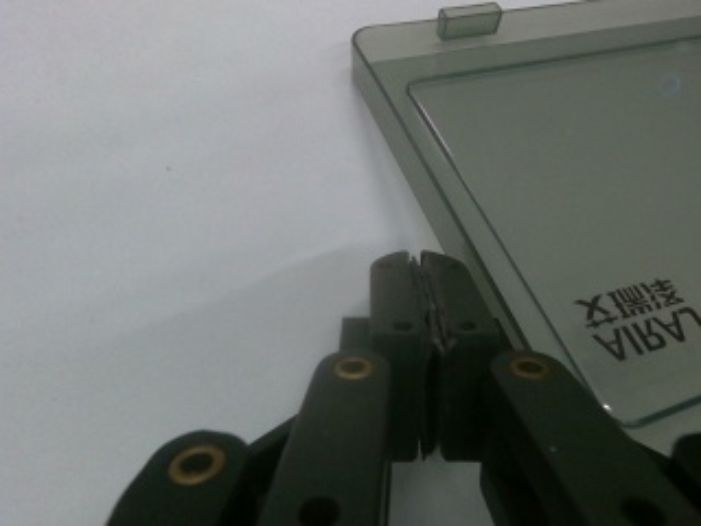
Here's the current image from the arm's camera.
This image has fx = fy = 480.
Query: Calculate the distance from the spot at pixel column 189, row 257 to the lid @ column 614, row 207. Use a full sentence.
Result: The direct distance between the spot at pixel column 189, row 257 and the lid @ column 614, row 207 works out to 106 mm.
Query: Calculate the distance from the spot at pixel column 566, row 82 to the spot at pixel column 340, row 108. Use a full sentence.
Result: The direct distance between the spot at pixel column 566, row 82 and the spot at pixel column 340, row 108 works out to 74 mm.
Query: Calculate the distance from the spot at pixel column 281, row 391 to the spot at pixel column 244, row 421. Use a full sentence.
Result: The direct distance between the spot at pixel column 281, row 391 and the spot at pixel column 244, row 421 works out to 10 mm.
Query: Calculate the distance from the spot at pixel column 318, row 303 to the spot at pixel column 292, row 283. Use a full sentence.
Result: The direct distance between the spot at pixel column 318, row 303 and the spot at pixel column 292, row 283 works out to 8 mm.
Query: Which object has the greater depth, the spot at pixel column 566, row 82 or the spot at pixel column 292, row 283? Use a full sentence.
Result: In terms of distance to the camera, between the spot at pixel column 566, row 82 and the spot at pixel column 292, row 283 the larger belongs to the spot at pixel column 566, row 82.
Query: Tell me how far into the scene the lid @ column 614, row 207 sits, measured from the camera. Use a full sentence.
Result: The camera's distance to the lid @ column 614, row 207 comes out to 118 mm.
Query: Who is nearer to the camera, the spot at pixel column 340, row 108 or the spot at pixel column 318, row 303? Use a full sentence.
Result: Between the spot at pixel column 340, row 108 and the spot at pixel column 318, row 303, the one closer to the camera is the spot at pixel column 318, row 303.
